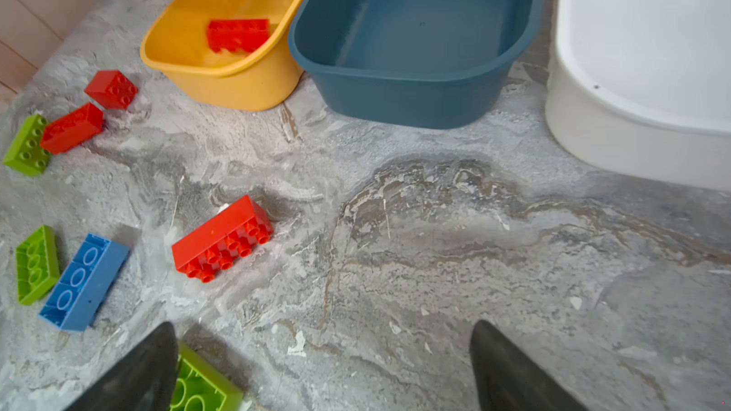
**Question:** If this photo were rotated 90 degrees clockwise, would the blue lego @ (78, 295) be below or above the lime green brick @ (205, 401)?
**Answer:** above

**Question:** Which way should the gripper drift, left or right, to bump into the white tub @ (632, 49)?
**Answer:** right

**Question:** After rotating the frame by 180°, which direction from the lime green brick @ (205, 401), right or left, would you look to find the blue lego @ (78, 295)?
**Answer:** right

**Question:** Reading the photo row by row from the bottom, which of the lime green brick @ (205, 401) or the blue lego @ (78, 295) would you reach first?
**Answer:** the lime green brick

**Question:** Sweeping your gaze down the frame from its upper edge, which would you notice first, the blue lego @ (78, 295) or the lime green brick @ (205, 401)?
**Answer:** the blue lego

